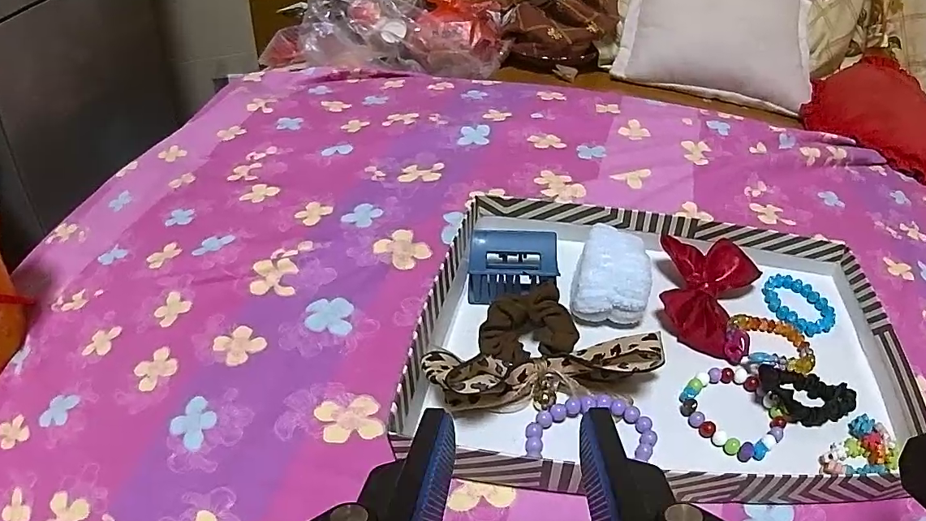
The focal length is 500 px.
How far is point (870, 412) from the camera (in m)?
0.281
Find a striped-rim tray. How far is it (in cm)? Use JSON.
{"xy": [722, 484], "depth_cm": 22.2}
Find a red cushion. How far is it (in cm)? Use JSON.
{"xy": [907, 130], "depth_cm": 61.4}
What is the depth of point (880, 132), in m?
0.636
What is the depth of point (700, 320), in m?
0.328
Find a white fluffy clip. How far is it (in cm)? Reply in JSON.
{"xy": [613, 277], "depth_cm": 32.4}
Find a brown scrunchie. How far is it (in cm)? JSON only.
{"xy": [527, 325], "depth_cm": 32.6}
